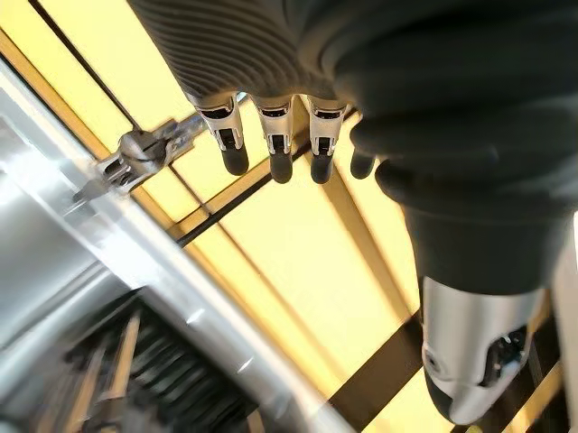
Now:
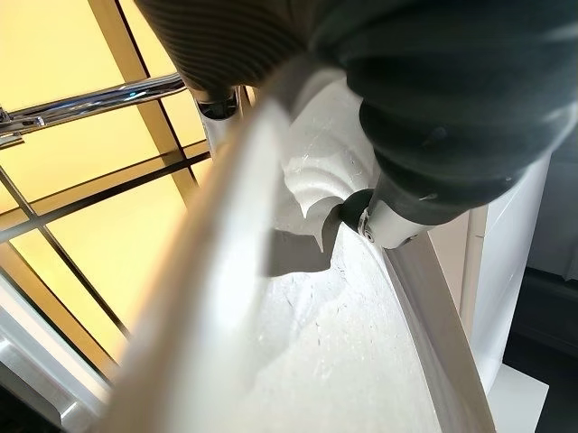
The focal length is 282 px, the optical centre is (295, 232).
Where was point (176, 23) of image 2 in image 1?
on the gripper
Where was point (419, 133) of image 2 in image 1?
on the gripper
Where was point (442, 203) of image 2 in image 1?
on the gripper
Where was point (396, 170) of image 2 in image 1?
on the gripper
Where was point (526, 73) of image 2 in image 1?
on the gripper
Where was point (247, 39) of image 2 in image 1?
on the gripper
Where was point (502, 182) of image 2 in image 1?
on the gripper
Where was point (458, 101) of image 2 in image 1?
on the gripper
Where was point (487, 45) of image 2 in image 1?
on the gripper
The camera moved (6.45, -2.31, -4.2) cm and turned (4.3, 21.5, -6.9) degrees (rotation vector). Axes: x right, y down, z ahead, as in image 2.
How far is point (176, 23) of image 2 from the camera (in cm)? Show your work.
Match in image 1: it moves with the camera, so can't triangulate
Depth by eye ≈ 6.8 cm
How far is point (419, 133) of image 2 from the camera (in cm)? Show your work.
Match in image 1: it moves with the camera, so can't triangulate
Depth by eye ≈ 5.7 cm
